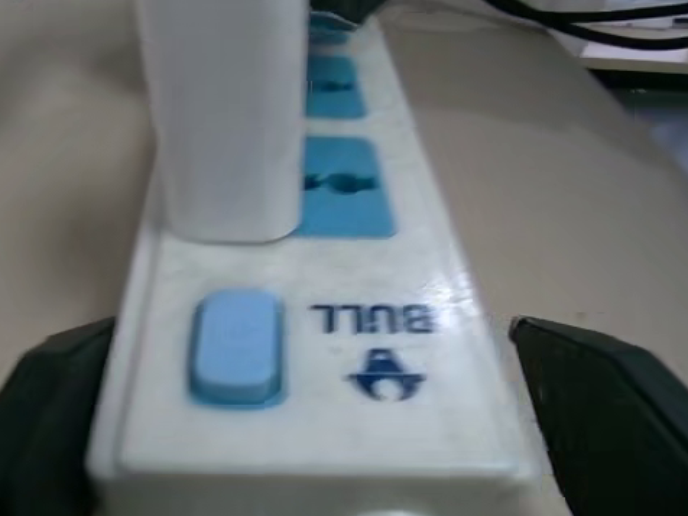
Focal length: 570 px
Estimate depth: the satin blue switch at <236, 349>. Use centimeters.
The satin blue switch at <236, 349> sits about 8.0cm away.

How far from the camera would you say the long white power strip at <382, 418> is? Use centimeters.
Roughly 7.8cm.

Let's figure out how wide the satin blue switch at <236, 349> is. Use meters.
Probably around 0.013m.

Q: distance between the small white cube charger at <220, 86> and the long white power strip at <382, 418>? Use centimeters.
approx 5.2cm

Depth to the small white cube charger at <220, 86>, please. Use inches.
Looks like 3.2in.

